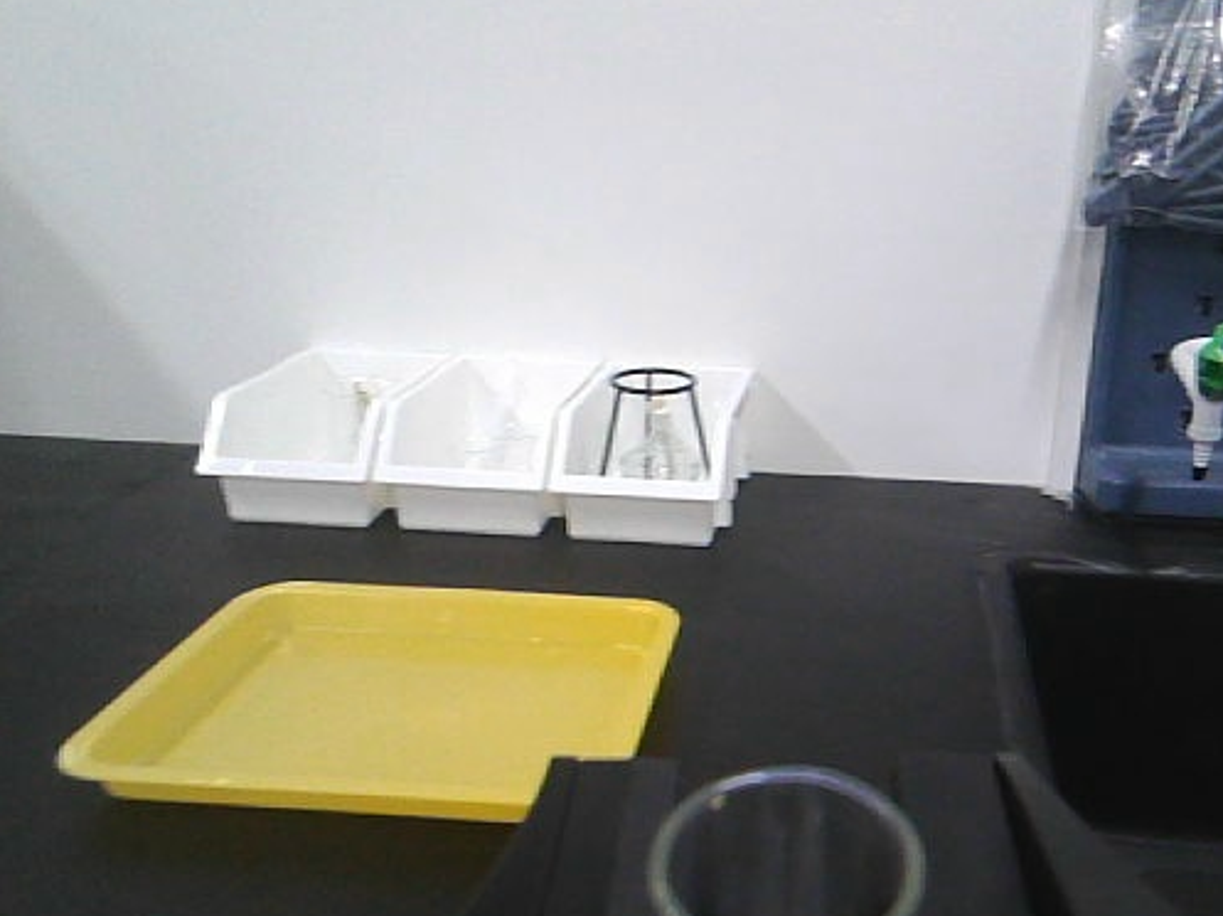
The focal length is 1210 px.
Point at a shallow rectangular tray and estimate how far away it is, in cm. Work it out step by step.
Position in the image: (318, 695)
Opposite edges: (130, 685), (646, 713)
Size in pixels = √((646 − 130)² + (713 − 685)²) = 517 px
Real size ≈ 33.6 cm
Distance = focal length × real size / size in pixels = 1210 × 33.6 / 517 = 78.6 cm
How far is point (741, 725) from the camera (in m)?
0.808
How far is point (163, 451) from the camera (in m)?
1.305
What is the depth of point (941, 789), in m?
0.115
